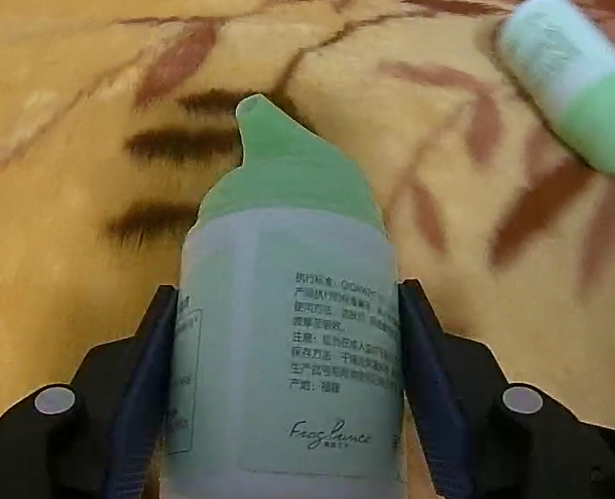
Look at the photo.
How far off is the spot at pixel (236, 103) from whoever took this picture? Measure in inches. Leave out the unit.
8.4
How far off is the spot at pixel (404, 74) from whoever took this picture? Measure in inches. Leave out the unit.
9.4
How far off is the spot at pixel (172, 455) from whoever took this picture? Measure in inches. Leave out the unit.
3.5
How far off is the spot at pixel (385, 25) from whoever took this picture? Measure in inches. Leave out the unit.
10.3
